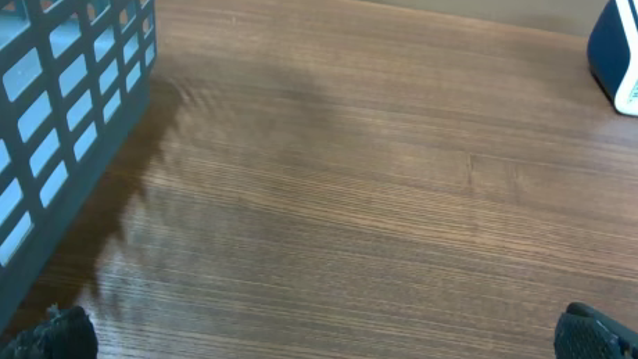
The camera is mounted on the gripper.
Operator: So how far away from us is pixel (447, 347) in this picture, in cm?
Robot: 24.9
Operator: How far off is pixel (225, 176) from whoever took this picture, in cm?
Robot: 32.9
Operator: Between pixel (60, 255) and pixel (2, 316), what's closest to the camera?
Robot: pixel (2, 316)
